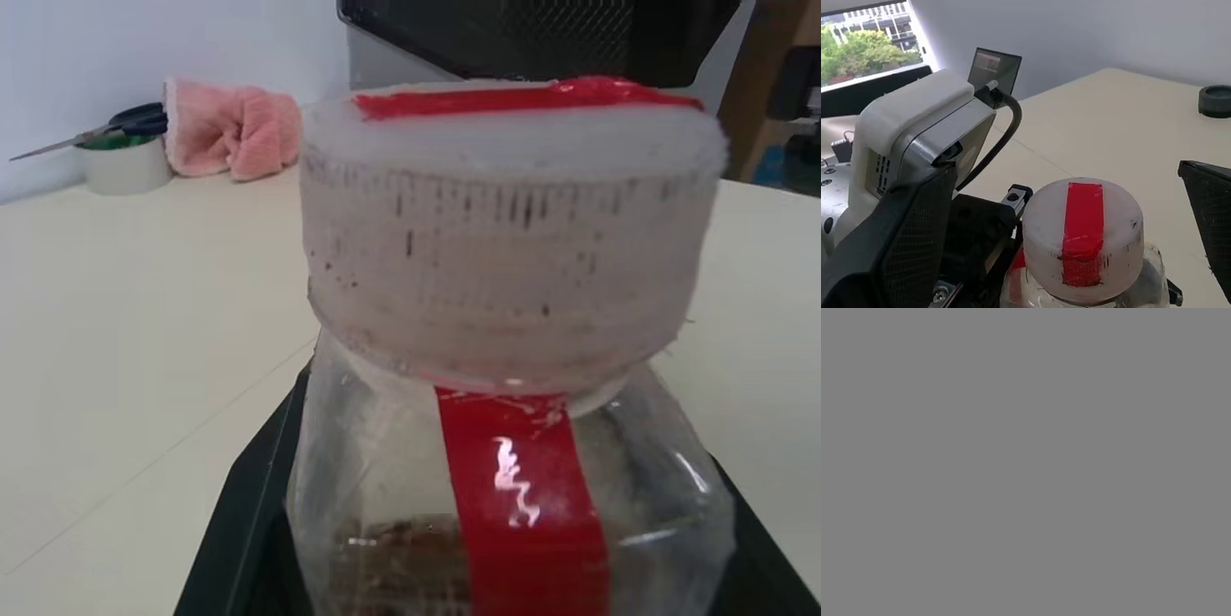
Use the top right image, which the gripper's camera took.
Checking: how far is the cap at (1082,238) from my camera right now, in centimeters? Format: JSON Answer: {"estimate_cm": 9.0}
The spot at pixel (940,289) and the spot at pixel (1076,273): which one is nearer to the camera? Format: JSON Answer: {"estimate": "spot at pixel (1076,273)"}
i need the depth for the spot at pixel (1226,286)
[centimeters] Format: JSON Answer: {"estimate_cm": 7.9}
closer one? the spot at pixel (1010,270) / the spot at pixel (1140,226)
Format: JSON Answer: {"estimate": "spot at pixel (1140,226)"}
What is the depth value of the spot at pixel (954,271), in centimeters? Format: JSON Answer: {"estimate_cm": 12.8}
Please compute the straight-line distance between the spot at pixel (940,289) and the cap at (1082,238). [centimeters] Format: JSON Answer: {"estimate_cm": 6.6}
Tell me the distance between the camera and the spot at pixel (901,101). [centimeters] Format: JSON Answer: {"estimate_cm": 11.3}
